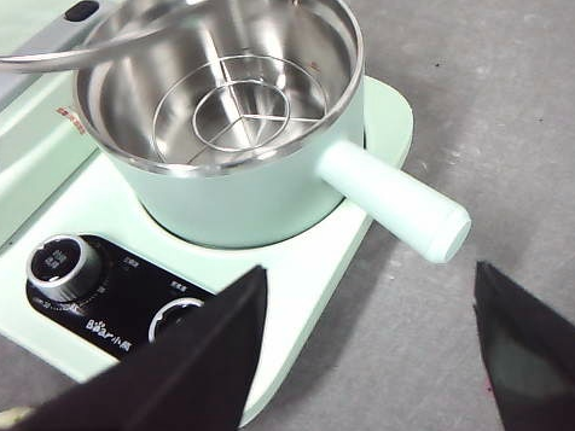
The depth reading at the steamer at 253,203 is 28.7 cm.
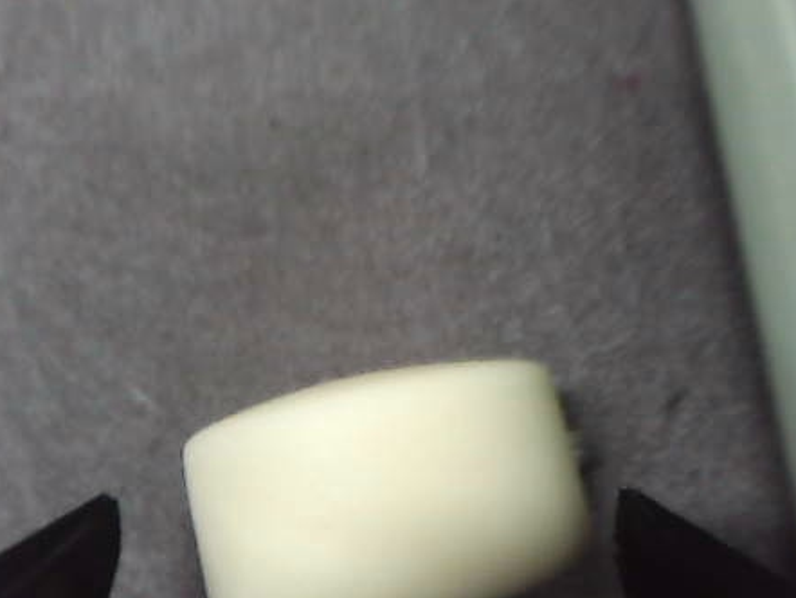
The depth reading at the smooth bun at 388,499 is 11.4 cm.
